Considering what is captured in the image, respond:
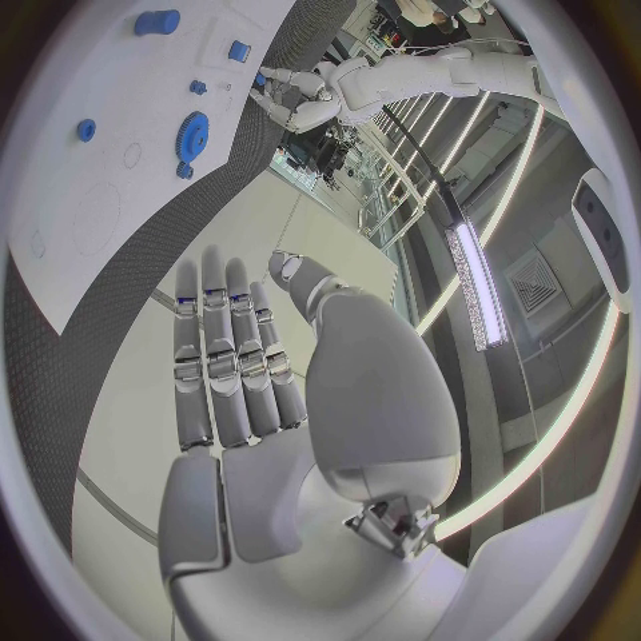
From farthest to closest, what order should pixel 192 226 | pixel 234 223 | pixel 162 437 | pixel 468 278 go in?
pixel 234 223 > pixel 162 437 > pixel 468 278 > pixel 192 226

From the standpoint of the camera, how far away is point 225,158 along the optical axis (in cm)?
30.3

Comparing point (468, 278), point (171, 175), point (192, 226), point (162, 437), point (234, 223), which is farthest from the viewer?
point (234, 223)

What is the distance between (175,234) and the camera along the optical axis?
27.9 cm

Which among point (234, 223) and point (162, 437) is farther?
point (234, 223)

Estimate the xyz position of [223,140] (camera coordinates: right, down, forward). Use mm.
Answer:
(-175, -280, 257)

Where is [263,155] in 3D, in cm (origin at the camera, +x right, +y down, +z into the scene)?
(-17.9, -47.4, 52.9)

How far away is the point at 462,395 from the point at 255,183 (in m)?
2.699

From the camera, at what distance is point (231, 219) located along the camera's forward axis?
1187mm

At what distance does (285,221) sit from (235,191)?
836mm

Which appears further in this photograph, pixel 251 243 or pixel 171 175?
pixel 251 243

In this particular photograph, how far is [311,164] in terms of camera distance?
1.670 m

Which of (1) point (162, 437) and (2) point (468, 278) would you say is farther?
(1) point (162, 437)

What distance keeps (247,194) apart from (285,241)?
1.369 feet

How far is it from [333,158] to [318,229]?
2.765ft

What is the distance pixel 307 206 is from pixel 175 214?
1179 millimetres

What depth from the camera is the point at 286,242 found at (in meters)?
1.300

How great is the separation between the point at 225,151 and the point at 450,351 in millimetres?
2568

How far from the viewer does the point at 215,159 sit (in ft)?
0.892

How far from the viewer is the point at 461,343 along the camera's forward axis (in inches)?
69.73

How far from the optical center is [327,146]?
1492 millimetres

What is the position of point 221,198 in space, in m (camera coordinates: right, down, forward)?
(-0.251, -0.266, 0.408)

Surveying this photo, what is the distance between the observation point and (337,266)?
1365 millimetres
